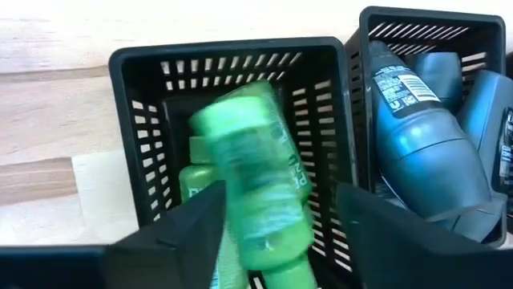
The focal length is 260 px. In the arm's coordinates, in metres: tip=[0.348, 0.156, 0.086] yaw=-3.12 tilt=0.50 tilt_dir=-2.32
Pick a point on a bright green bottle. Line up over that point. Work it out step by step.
Bright green bottle: pixel (256, 185)
Where the gripper would land: (254, 182)
Gap right in the image ≈ 0.001 m
Gap up in the image ≈ -0.001 m
Image right, in the arm's axes = (cos(yaw), sin(yaw)) = (cos(-3.12), sin(-3.12)) = (-1.000, -0.022)
Image up, in the arm's axes = (-sin(yaw), cos(yaw)) = (0.022, -1.000)
Move = gap right · image right + gap up · image up = 0.001 · (-1.000, -0.022) + (-0.001) · (0.022, -1.000) = (-0.001, 0.001) m
Goal = tip + move = (0.348, 0.156) + (-0.001, 0.001) = (0.347, 0.157) m
Distance to move = √((-0.001)² + 0.001²) = 0.001 m
Lined up already (within 0.02 m)? 0.001 < 0.02, so yes
